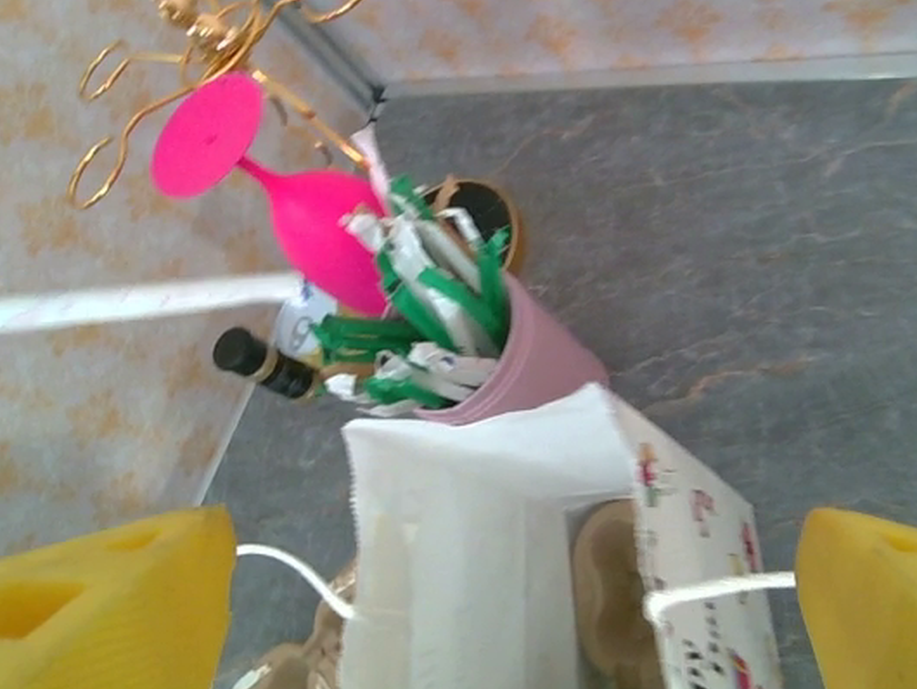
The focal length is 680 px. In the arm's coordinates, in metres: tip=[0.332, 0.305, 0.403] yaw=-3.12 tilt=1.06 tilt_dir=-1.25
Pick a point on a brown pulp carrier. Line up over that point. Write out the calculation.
Brown pulp carrier: at (622, 570)
Going straight down, the gripper lands at: (719, 611)
Gap right in the image ~ -0.109 m
Gap up in the image ~ 0.046 m
Image right, in the arm's axes = (cos(yaw), sin(yaw)) = (cos(-3.12), sin(-3.12)) = (-1.000, -0.022)
Image up, in the arm's axes = (-sin(yaw), cos(yaw)) = (0.022, -1.000)
Move = gap right * image right + gap up * image up = -0.109 * (-1.000, -0.022) + 0.046 * (0.022, -1.000) = (0.110, -0.044) m
New position = tip + move = (0.332, 0.305) + (0.110, -0.044) = (0.442, 0.261) m
Length of the move = sqrt(0.110**2 + (-0.044)**2) = 0.118 m
Lined up already (within 0.02 m)? 0.118 >= 0.02, so no
